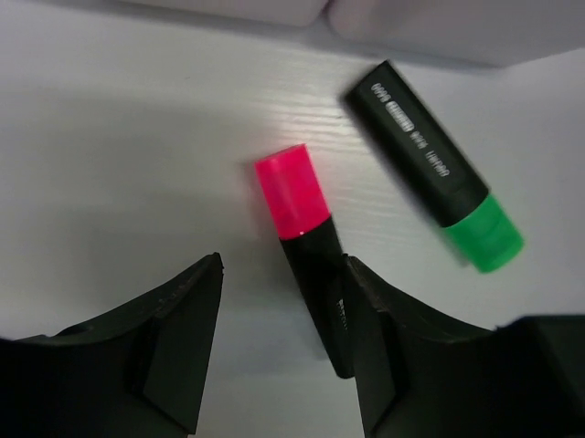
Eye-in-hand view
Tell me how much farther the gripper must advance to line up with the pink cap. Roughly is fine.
Close to 2cm.
